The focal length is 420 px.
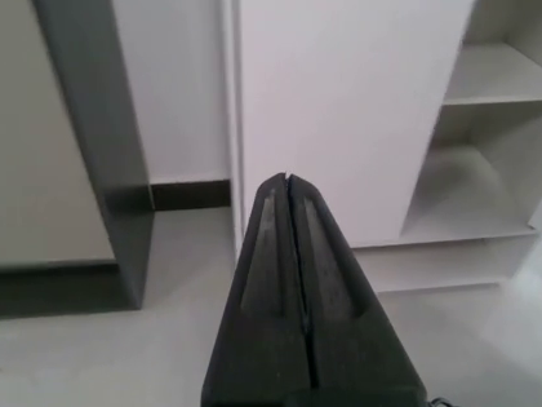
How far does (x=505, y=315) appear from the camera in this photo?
65.8cm

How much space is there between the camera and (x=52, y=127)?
400 mm

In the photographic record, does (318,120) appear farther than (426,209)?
No

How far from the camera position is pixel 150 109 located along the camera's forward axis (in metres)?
0.671

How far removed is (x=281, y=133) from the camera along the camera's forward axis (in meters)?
0.443

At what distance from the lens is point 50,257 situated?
523 millimetres

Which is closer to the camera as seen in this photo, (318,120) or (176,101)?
(318,120)

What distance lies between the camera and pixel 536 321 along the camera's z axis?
0.655 m

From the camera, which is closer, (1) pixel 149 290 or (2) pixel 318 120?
(2) pixel 318 120

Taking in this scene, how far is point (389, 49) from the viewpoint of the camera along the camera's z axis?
39.7 centimetres

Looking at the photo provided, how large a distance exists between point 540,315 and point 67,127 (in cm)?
71.2

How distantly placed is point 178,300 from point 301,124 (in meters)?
0.360

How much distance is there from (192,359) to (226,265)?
0.172 m

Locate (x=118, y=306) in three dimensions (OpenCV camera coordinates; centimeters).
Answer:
(-23.0, 15.5, 61.6)

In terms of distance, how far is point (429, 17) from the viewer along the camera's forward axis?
38.2cm

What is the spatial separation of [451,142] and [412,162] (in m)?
0.301

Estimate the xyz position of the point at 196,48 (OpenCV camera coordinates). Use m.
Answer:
(-0.111, -0.228, 0.618)

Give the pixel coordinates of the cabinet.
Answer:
(343,85)
